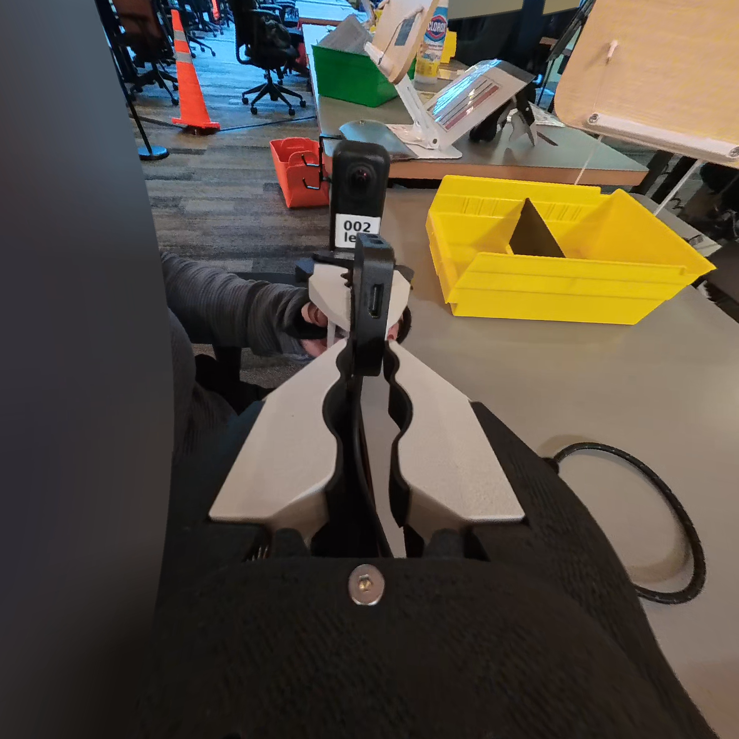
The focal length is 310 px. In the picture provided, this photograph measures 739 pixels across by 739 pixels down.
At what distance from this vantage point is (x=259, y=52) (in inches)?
115.97

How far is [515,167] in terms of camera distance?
66.6 centimetres

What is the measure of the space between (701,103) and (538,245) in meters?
0.301

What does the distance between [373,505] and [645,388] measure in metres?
0.353

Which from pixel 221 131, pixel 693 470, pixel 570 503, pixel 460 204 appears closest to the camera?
pixel 570 503

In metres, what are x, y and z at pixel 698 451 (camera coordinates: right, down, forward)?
(0.340, 0.085, 0.320)

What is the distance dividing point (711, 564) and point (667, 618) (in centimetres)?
6.9

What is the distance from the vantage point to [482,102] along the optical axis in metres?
0.652

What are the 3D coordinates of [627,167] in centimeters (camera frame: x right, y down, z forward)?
(60.1, -47.1, 72.2)

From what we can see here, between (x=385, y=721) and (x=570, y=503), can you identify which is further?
(x=570, y=503)

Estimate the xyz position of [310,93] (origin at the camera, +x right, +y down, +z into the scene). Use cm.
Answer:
(-73.9, -345.0, 387.9)

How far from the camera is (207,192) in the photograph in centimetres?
209.8

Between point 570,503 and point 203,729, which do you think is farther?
point 570,503

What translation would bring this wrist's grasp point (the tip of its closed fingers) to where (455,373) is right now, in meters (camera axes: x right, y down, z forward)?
(0.100, 0.018, 0.207)

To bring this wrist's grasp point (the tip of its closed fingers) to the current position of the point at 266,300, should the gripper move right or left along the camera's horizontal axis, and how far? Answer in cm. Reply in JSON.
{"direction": "left", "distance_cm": 11.5}

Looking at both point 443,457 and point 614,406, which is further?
point 614,406

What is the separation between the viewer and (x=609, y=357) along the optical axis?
396 millimetres

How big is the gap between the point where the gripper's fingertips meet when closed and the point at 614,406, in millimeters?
343

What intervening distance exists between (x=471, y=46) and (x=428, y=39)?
0.766 metres

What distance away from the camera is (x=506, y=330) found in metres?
0.412

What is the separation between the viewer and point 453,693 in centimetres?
4.0

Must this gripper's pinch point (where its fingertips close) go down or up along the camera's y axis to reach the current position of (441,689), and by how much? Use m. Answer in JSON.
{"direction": "down", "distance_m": 0.055}

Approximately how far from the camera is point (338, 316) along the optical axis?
0.533 feet

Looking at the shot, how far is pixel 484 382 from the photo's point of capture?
1.165ft

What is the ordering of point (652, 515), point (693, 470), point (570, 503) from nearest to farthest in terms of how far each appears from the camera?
point (570, 503) → point (652, 515) → point (693, 470)

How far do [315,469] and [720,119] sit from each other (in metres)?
0.723

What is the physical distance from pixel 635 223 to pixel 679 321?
158 mm
